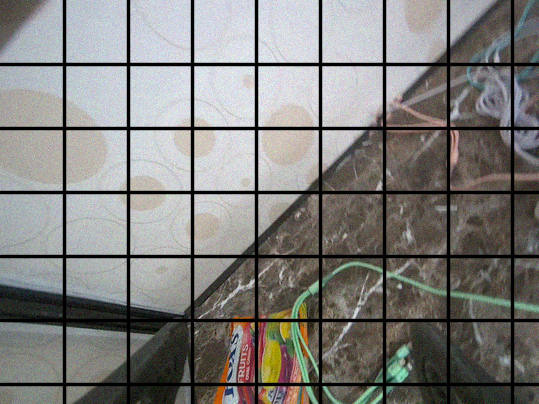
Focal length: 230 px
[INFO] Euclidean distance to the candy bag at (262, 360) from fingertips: 27.0cm.
